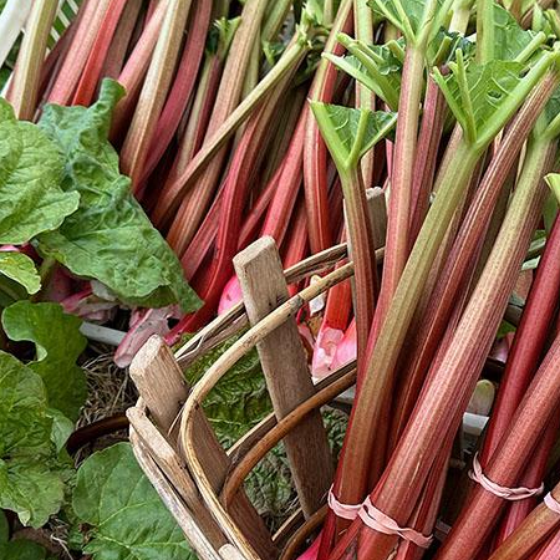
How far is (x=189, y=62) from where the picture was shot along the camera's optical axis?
144 cm

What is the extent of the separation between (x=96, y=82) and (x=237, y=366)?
20.4 inches

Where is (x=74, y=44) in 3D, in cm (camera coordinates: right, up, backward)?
(-30, 34, -147)

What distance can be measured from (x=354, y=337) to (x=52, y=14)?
69 cm

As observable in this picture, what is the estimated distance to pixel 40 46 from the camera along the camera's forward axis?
1.46 meters

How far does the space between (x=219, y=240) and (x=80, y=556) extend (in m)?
0.45

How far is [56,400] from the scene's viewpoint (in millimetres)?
1251

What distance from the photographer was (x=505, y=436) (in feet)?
2.94

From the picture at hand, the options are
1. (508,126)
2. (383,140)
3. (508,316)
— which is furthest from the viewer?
(383,140)

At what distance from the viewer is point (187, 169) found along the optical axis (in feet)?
4.56

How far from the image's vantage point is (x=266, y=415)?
1183mm

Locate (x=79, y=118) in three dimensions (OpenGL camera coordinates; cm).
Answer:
(-26, 21, -132)

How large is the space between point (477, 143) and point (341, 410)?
17.9 inches

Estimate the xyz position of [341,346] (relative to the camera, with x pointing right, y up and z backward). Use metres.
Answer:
(0.07, -0.08, -1.19)

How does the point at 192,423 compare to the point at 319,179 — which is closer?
the point at 192,423

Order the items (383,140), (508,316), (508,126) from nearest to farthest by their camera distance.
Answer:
(508,126) < (508,316) < (383,140)

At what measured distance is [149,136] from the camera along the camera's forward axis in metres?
1.40

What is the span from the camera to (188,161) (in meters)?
1.42

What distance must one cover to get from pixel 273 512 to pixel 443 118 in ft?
1.83

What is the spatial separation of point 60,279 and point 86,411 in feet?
0.63

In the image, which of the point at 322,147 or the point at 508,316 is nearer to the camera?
the point at 508,316

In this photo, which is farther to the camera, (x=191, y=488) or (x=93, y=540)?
(x=93, y=540)

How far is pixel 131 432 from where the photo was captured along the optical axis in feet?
3.02
